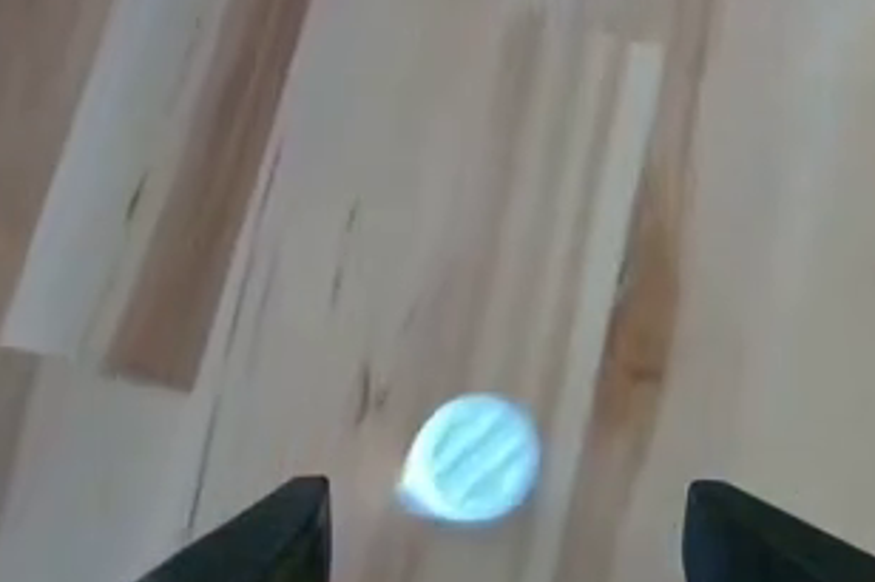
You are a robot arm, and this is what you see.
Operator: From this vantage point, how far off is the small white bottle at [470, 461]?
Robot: 13.4 cm.
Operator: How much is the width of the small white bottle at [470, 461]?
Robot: 2.0 cm.
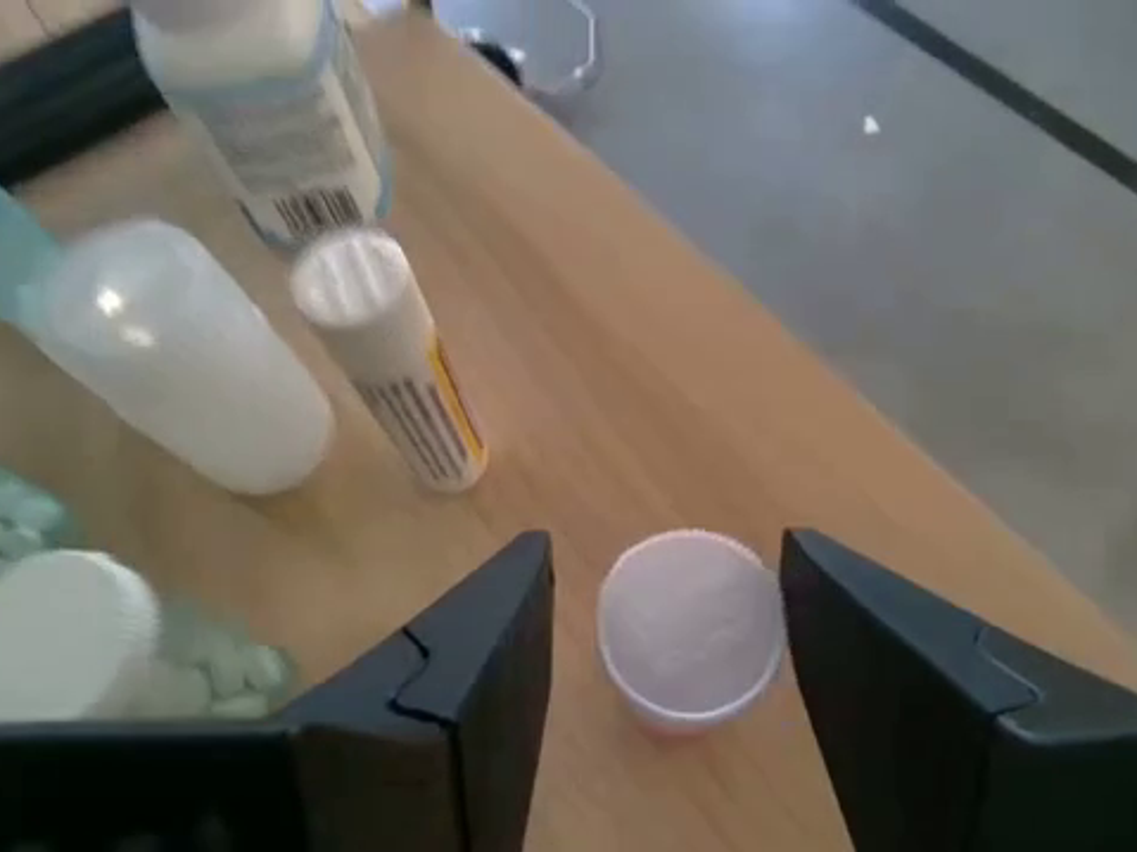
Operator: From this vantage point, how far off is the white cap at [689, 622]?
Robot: 10.4 cm.
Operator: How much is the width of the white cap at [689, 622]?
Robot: 2.5 cm.
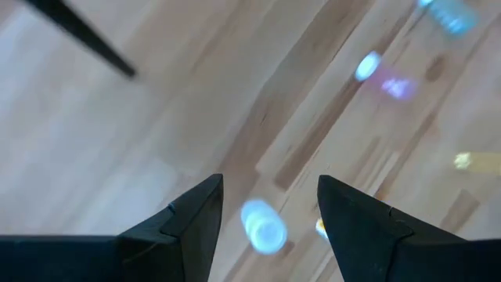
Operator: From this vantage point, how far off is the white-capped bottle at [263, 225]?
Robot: 21.2 cm.
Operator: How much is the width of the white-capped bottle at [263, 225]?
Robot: 3.4 cm.
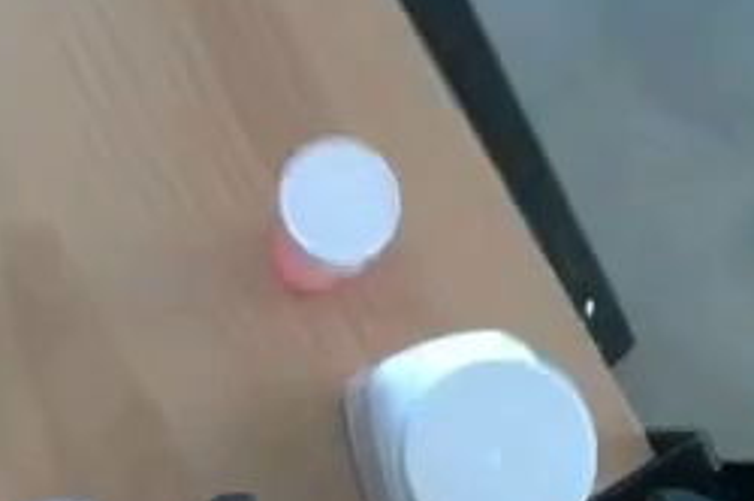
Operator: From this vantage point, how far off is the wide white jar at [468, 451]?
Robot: 18.4 cm.
